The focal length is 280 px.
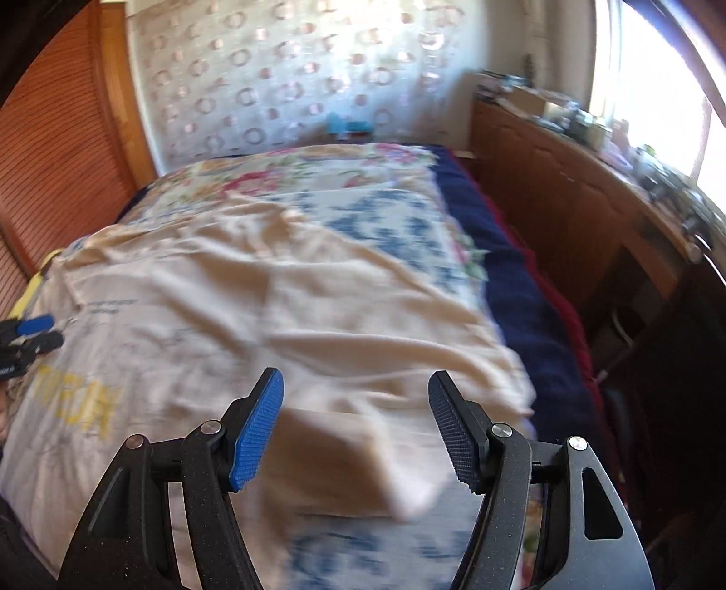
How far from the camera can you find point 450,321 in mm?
184

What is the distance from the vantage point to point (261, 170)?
1.062m

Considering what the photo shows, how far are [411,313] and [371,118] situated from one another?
1.908m

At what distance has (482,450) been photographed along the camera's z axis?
63 millimetres

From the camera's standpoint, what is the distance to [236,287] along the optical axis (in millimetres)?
209

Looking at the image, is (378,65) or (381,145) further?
(378,65)

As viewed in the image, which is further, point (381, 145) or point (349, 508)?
point (381, 145)

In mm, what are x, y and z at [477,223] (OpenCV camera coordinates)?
(352, -224, 732)

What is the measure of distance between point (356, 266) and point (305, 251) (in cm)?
4.5

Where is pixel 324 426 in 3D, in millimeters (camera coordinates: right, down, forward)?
(-16, 66, 135)

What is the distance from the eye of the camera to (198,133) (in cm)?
156.0

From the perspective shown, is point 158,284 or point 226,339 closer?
point 226,339

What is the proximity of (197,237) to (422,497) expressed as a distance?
1.020ft

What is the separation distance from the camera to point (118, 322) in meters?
0.194

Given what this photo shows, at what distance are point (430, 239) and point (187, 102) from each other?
217.4 cm

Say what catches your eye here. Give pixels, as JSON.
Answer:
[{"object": "wooden wardrobe", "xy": [59, 136]}]

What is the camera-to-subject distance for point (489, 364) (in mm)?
159

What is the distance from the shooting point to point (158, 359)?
0.557 ft
